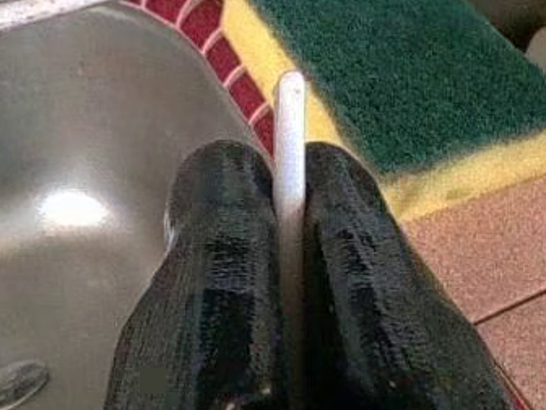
Given the spot at pixel (30, 147) and the sponge at (395, 67), return the one closer to the camera.
Answer:
Of the spot at pixel (30, 147) and the sponge at (395, 67), nearest the camera position is the sponge at (395, 67).
Given the spot at pixel (317, 80) and the spot at pixel (251, 57), return the one closer to the camera.
Answer:
Of the spot at pixel (317, 80) and the spot at pixel (251, 57), nearest the camera position is the spot at pixel (317, 80).
Given the spot at pixel (545, 391) and the spot at pixel (317, 241), return the one closer to the camera.
Answer:
Of the spot at pixel (545, 391) and the spot at pixel (317, 241), nearest the camera position is the spot at pixel (317, 241).
Given the spot at pixel (151, 290) and the spot at pixel (496, 339), return the one closer to the camera.
Answer:
Of the spot at pixel (151, 290) and the spot at pixel (496, 339), nearest the camera position is the spot at pixel (151, 290).
How far off is the sponge at (395, 67) from the spot at pixel (545, 391)?
Answer:
In the real scene, the spot at pixel (545, 391) and the sponge at (395, 67) are separated by 4 inches, point to point.
